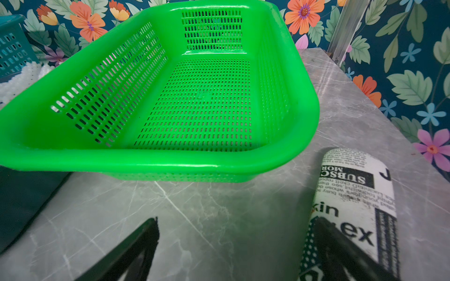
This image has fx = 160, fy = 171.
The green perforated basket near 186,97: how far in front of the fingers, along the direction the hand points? 226 millimeters more.
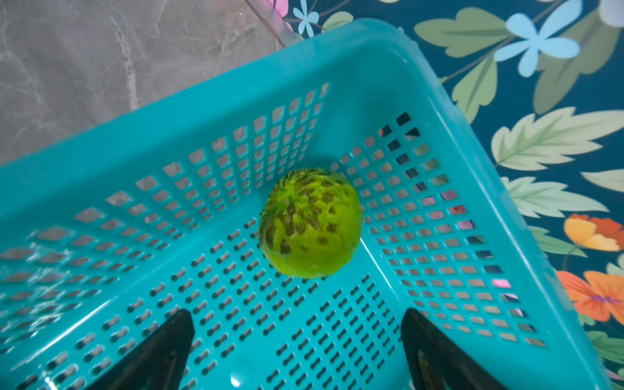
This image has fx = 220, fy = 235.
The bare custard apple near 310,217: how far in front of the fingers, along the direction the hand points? 45 millimeters more.
